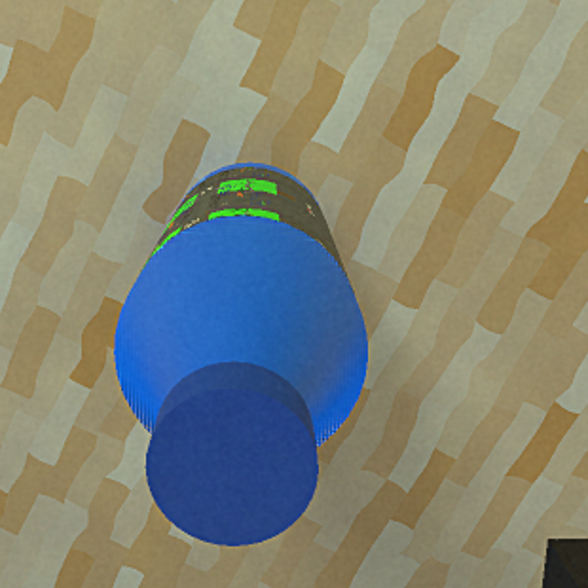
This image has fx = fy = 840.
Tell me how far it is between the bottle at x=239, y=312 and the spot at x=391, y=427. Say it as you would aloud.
One hundred ninety-six millimetres.
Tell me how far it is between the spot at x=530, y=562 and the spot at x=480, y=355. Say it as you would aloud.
Ninety-eight millimetres.
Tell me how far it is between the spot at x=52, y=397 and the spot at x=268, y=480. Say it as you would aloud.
Two hundred twenty-one millimetres.
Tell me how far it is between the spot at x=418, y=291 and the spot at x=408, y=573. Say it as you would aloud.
One hundred twenty-eight millimetres.
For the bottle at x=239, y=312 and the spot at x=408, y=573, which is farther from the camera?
The spot at x=408, y=573.
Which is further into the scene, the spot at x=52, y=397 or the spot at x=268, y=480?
The spot at x=52, y=397.
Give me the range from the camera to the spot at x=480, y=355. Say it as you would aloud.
Three hundred forty-seven millimetres.
